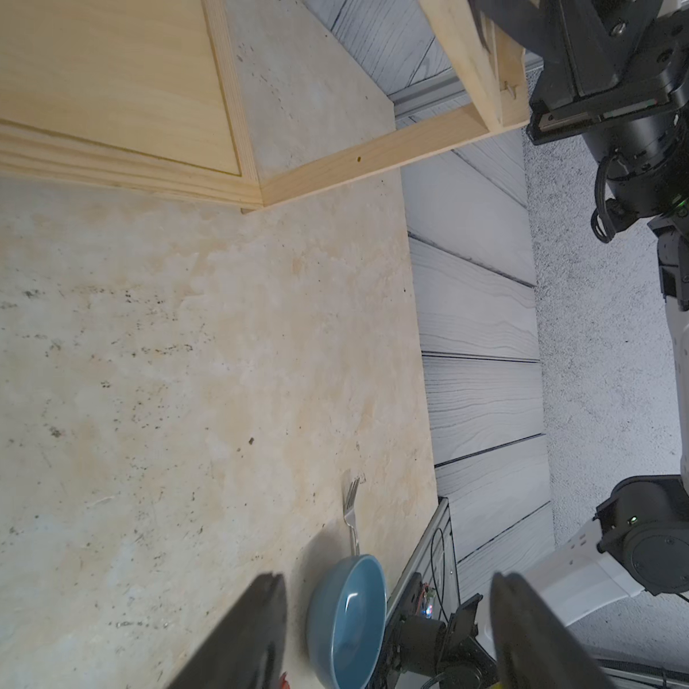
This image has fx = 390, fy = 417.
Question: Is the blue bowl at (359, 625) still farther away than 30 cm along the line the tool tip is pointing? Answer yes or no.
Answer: No.

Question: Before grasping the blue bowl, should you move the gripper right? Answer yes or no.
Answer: No.

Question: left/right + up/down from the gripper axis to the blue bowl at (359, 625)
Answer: 2.0 cm to the left, then 33.3 cm down.

